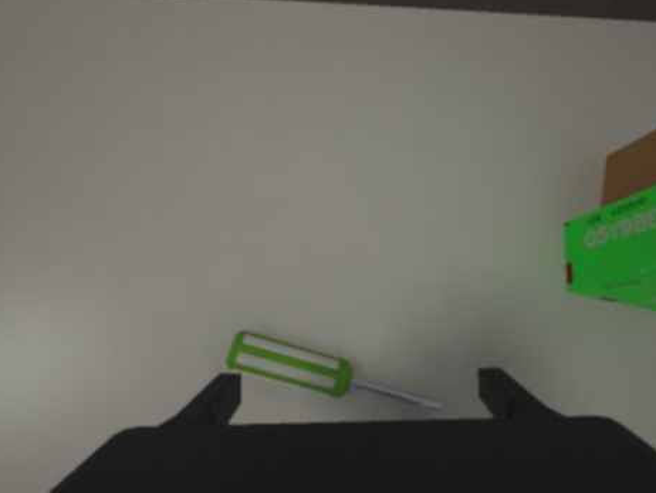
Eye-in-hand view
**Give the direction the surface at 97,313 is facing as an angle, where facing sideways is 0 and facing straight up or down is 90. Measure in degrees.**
90

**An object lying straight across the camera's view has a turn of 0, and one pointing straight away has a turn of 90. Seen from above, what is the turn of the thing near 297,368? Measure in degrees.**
16

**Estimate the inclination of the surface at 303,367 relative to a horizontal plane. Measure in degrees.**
8

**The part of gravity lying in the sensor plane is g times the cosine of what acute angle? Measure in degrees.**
72

